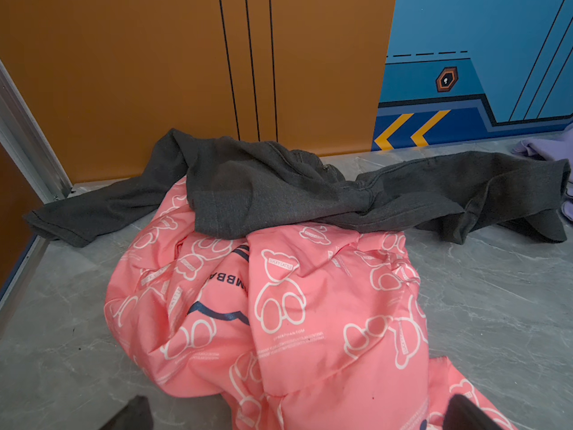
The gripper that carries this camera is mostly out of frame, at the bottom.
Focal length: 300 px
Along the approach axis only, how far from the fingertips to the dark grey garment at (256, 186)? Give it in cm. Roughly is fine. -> Roughly 23 cm ahead of the tips.
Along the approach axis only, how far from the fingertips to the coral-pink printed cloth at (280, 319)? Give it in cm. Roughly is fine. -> Roughly 10 cm ahead of the tips.
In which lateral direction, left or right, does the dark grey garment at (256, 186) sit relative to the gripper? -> Looks like left.
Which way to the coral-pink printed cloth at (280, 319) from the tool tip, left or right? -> Left, no doubt.
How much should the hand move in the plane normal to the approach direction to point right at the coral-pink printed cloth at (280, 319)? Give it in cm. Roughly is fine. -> The gripper should go 1 cm to the left and 5 cm down.
